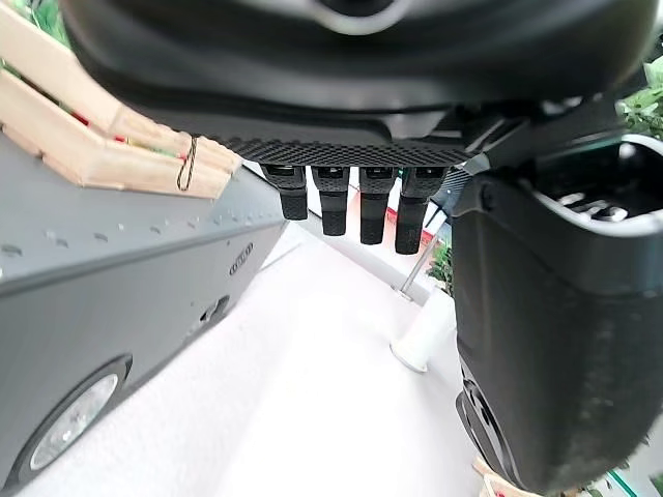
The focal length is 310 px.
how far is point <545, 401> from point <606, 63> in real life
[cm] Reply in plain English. It comes to 6.6 centimetres.
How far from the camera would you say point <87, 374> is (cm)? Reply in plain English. Roughly 38.5 centimetres from the viewpoint.
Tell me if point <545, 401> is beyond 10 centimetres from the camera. no
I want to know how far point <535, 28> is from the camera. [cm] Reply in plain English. It's 4.2 centimetres away.
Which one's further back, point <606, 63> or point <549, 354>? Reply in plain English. point <549, 354>
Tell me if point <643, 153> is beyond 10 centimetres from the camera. no
